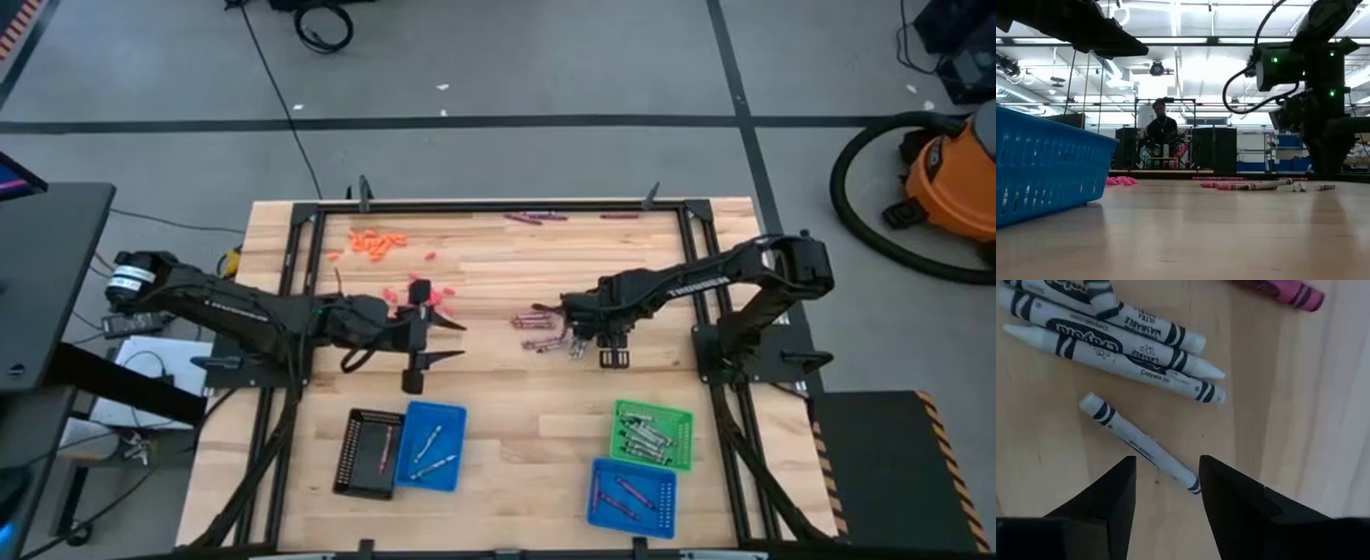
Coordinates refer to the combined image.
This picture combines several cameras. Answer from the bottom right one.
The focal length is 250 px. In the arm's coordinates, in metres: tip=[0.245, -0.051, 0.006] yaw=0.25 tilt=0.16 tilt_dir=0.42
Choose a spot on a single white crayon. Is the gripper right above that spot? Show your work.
Single white crayon: pixel (1137, 441)
Going straight down, the gripper lands at: (1163, 451)
Offset right in the picture ≈ -0.013 m
Offset up in the picture ≈ 0.006 m
Picture right, in the arm's axes = (cos(yaw), sin(yaw)) = (cos(0.25), sin(0.25)) = (0.969, 0.247)
Picture up, in the arm's axes = (-sin(yaw), cos(yaw)) = (-0.247, 0.969)
Move = offset right × picture right + offset up × picture up = -0.013 × (0.969, 0.247) + 0.006 × (-0.247, 0.969) = (-0.014, 0.003) m
New position = tip + move = (0.245, -0.051) + (-0.014, 0.003) = (0.231, -0.048) m
Distance to move = √((-0.014)² + 0.003²) = 0.014 m
Lined up (within 0.02 m)? 0.014 < 0.02, so yes
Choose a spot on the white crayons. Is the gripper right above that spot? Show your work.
White crayons: pixel (1116, 346)
Going straight down, the gripper lands at: (1163, 451)
Offset right in the picture ≈ -0.021 m
Offset up in the picture ≈ 0.049 m
Picture right, in the arm's axes = (cos(yaw), sin(yaw)) = (cos(0.25), sin(0.25)) = (0.969, 0.247)
Picture up, in the arm's axes = (-sin(yaw), cos(yaw)) = (-0.247, 0.969)
Move = offset right × picture right + offset up × picture up = -0.021 × (0.969, 0.247) + 0.049 × (-0.247, 0.969) = (-0.032, 0.042) m
New position = tip + move = (0.245, -0.051) + (-0.032, 0.042) = (0.213, -0.009) m
Distance to move = √((-0.032)² + 0.042²) = 0.053 m
Lined up (within 0.02 m)? 0.053 ≥ 0.02, so no
